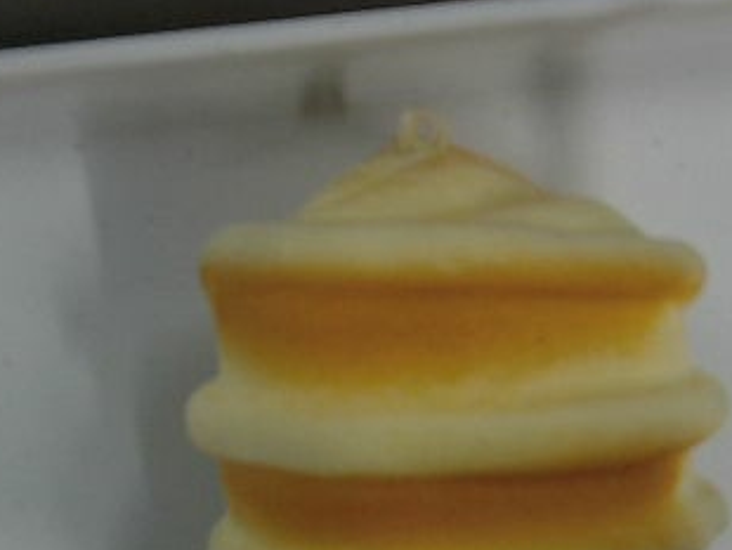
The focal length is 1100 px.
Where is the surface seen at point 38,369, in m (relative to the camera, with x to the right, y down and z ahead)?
(-0.049, 0.014, 0.164)

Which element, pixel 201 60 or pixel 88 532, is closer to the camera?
pixel 201 60

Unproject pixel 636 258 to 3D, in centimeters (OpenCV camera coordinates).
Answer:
(3.1, -0.2, 12.5)

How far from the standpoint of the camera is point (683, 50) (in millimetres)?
149

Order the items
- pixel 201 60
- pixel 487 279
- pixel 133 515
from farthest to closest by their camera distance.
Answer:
pixel 133 515, pixel 201 60, pixel 487 279

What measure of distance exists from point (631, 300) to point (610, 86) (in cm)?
3.8

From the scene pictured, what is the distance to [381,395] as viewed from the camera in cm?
11.9

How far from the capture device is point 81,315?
0.162 m

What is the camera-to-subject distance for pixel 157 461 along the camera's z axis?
0.167 meters

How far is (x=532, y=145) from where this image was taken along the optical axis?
0.153 meters

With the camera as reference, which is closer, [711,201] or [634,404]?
[634,404]

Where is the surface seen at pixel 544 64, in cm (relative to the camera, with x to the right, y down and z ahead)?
(2.4, -2.8, 15.0)

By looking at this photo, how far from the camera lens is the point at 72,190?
15.7 centimetres

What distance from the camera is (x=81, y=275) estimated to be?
16.0 cm

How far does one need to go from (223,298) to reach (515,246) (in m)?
0.034

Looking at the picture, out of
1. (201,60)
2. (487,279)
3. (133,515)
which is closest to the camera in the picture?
(487,279)

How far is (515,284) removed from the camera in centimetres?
11.9

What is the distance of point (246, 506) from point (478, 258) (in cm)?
3.9

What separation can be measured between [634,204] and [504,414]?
0.162 feet

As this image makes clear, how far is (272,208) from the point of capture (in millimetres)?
157

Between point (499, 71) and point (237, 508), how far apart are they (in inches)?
2.69

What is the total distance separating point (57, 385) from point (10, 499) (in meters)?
0.021
